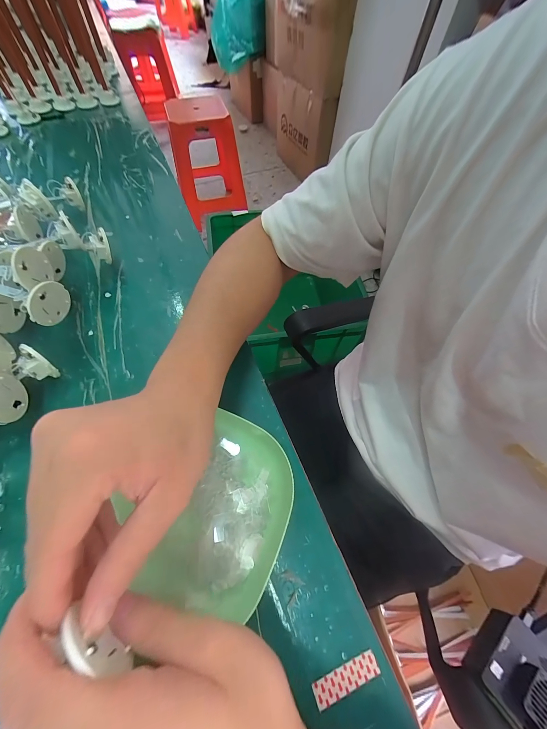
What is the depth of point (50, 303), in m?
0.227
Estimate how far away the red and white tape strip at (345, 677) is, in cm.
16.7
